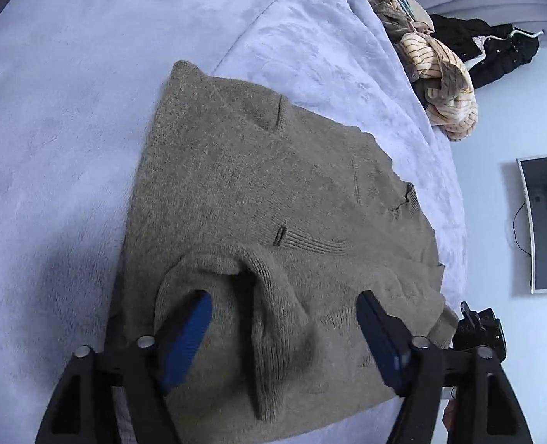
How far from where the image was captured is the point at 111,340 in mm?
85

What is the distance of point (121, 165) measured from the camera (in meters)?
0.107

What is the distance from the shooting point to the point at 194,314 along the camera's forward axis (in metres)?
0.089

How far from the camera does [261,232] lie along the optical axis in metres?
0.144

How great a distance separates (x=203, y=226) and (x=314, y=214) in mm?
86

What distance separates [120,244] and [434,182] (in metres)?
0.452

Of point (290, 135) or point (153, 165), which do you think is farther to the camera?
point (290, 135)

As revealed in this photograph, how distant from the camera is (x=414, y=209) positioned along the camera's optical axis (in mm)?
297

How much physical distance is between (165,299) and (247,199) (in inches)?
2.86

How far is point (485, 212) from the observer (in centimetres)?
92.8

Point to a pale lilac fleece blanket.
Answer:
[61,129]

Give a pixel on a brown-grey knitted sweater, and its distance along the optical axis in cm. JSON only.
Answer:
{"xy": [266, 214], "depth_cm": 14.8}

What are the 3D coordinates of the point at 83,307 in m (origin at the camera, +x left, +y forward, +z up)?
(0.087, 0.078, -0.038)

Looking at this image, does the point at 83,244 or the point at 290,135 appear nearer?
the point at 83,244

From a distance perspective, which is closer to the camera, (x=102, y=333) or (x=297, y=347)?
(x=102, y=333)

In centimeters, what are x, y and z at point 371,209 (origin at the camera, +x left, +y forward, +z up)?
(-10.3, 23.8, 1.3)

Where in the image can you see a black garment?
(491,49)

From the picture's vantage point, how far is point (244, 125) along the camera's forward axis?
0.145m

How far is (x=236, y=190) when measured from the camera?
0.446 ft

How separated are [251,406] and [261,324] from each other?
0.056 metres
